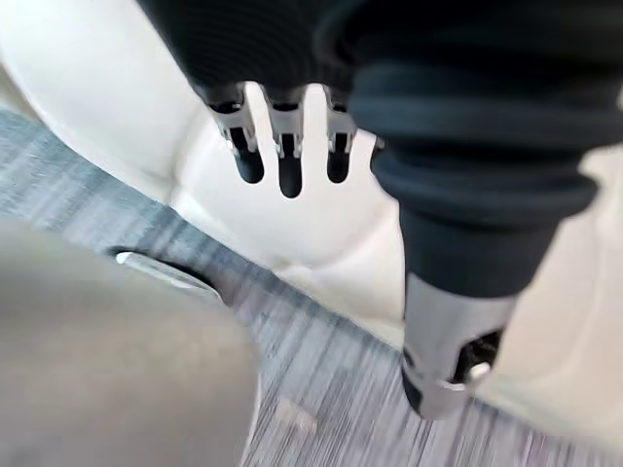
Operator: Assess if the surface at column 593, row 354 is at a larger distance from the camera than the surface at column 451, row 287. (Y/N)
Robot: Y
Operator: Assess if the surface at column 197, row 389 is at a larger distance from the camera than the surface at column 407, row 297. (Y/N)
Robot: Y
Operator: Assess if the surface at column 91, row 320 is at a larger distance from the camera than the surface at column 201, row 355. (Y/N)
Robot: N
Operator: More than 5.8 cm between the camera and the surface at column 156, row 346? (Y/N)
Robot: Y
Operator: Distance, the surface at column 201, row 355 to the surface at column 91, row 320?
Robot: The vector from the surface at column 201, row 355 to the surface at column 91, row 320 has a length of 5.3 cm.
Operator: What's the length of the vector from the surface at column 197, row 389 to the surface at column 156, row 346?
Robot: Measured point to point, the surface at column 197, row 389 and the surface at column 156, row 346 are 2.9 cm apart.
